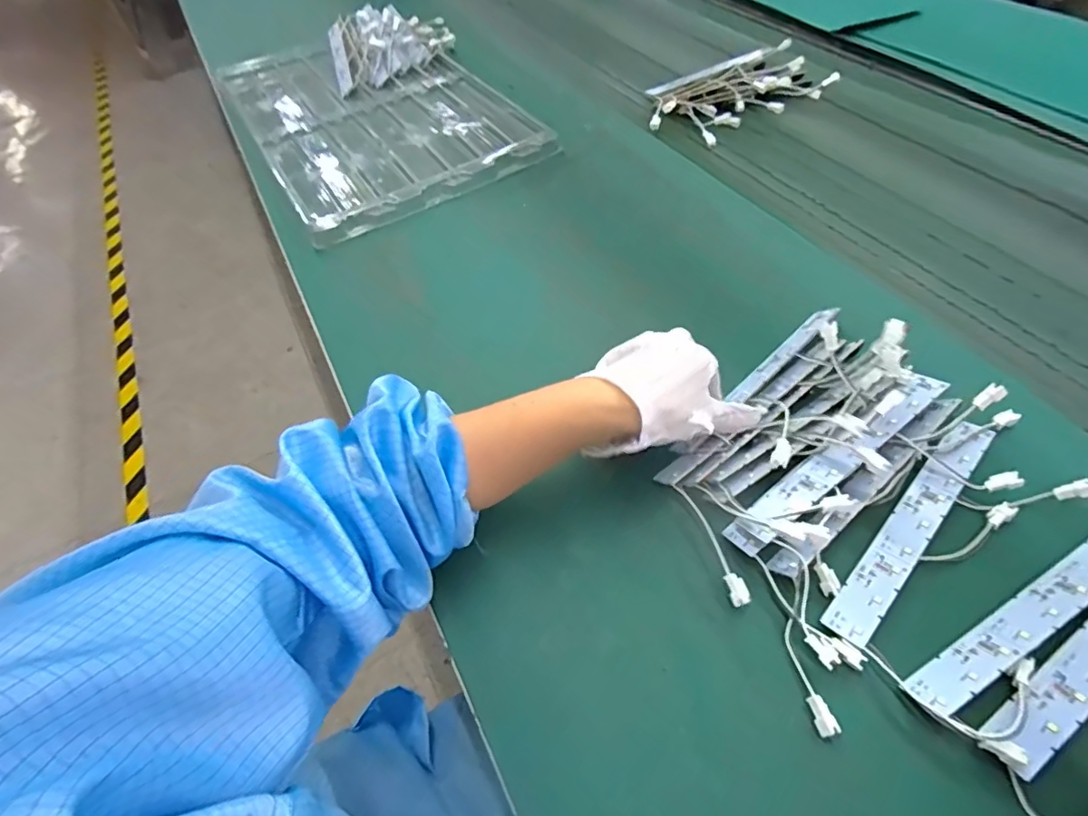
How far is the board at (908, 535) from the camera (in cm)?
34.3
